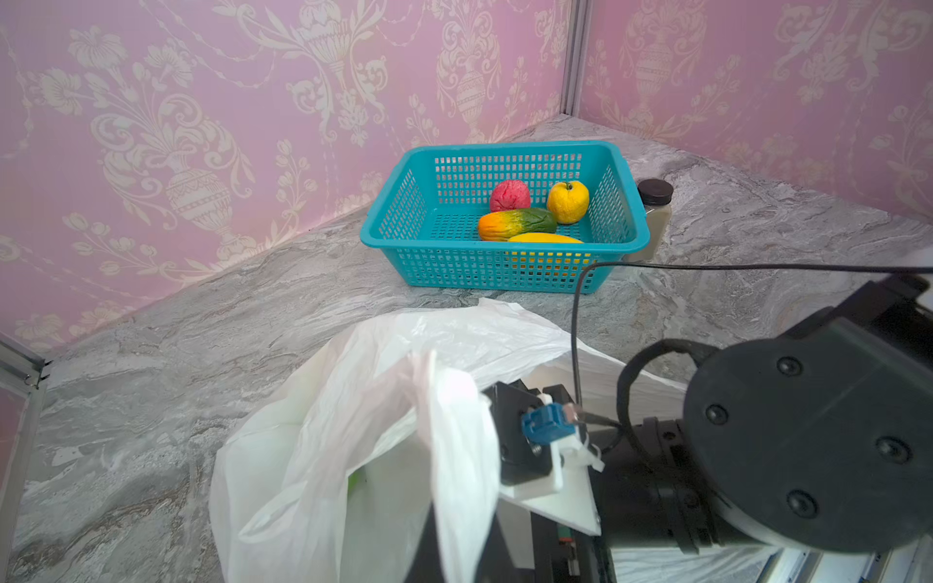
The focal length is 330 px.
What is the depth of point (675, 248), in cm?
50.0
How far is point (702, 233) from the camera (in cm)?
51.6
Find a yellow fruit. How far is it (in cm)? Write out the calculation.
Position in the image: (568, 199)
Endpoints: (547, 202), (589, 202)
Span in the image = 589 − 547 = 42 px
Physical span ≈ 6.4 cm
Distance = focal length × physical span ÷ span in the image = 330 × 6.4 ÷ 42 = 50.3 cm
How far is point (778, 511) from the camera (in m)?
0.095
